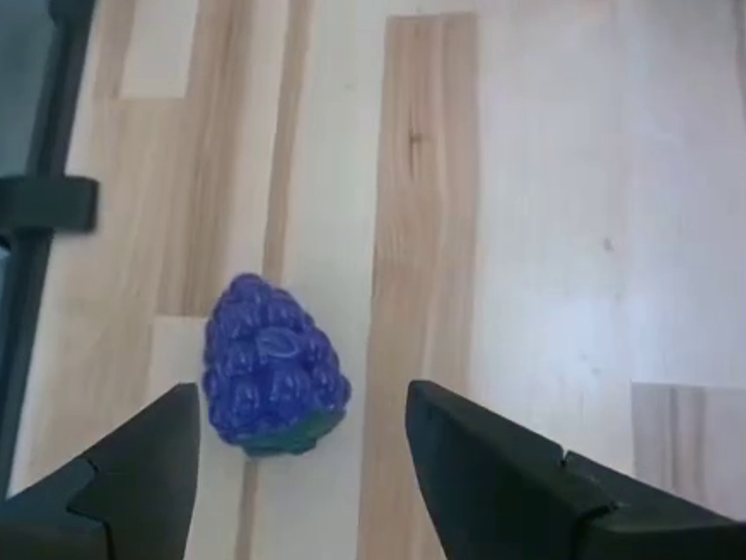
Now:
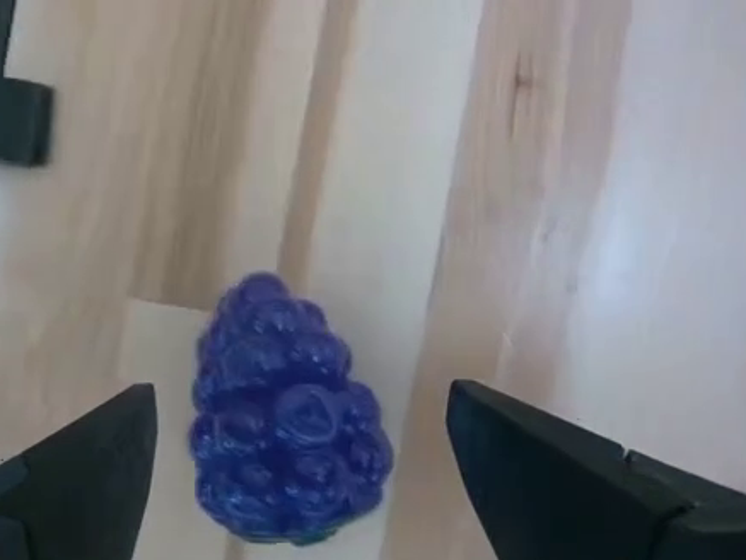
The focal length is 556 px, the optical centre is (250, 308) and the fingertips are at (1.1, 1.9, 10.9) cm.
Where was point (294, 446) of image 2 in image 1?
[272, 367]
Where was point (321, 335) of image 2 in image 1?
[288, 301]
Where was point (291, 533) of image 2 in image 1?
[274, 431]
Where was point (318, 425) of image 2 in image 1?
[286, 350]
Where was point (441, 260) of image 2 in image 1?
[376, 261]
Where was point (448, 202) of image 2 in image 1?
[376, 223]
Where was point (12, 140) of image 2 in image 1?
[71, 216]
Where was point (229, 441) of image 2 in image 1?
[228, 371]
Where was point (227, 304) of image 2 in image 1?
[223, 294]
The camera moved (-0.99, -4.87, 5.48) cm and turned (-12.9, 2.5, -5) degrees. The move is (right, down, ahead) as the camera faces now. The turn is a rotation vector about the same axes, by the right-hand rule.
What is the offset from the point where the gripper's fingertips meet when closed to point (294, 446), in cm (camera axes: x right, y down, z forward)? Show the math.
Same point in image 1: (272, 367)
Lens distortion: small
With the camera's turn undone = (272, 367) rotated by (12.9, -2.5, 5) degrees = (248, 242)
Parallax in y = 242 - 446 = -204 px
Pixels from centre = 242 - 308 = -66 px
Depth = (focal length * move down - pixels from centre * move ahead) / parallax = (556 * (-4.87) - (-66) * 5.48) / (-204) = (-2707.72 - (-361.68)) / (-204) = -2346.04 / (-204) = 11.5 cm
Right of the camera = (x - centre x) * depth / focal length = (294 - 250) * 11.5 / 556 = 0.9 cm
Down from the camera = (y - centre y) * depth / focal length = (446 - 308) * 11.5 / 556 = 2.9 cm
From the fingertips = (right, down, depth) - fingertips = (0.9, 2.9, 11.5) - (1.1, 1.9, 10.9) = (-0.2, 1.0, 0.6) cm
If I closed now, would that point be between the fingertips? maybe
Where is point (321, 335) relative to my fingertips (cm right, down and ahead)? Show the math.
Same point in image 1: (288, 301)
Lens distortion: small
With the camera's turn undone = (288, 301) rotated by (12.9, -2.5, 5) degrees = (270, 176)
Parallax in y = 176 - 335 = -159 px
Pixels from centre = 176 - 308 = -132 px
Depth = (focal length * move down - pixels from centre * move ahead) / parallax = (556 * (-4.87) - (-132) * 5.48) / (-159) = (-2707.72 - (-723.36)) / (-159) = -1984.36 / (-159) = 12.5 cm
Right of the camera = (x - centre x) * depth / focal length = (321 - 250) * 12.5 / 556 = 1.6 cm
Down from the camera = (y - centre y) * depth / focal length = (335 - 308) * 12.5 / 556 = 0.6 cm
From the fingertips = (right, down, depth) - fingertips = (1.6, 0.6, 12.5) - (1.1, 1.9, 10.9) = (0.5, -1.3, 1.6) cm
If I closed now, would that point be between the fingertips? no
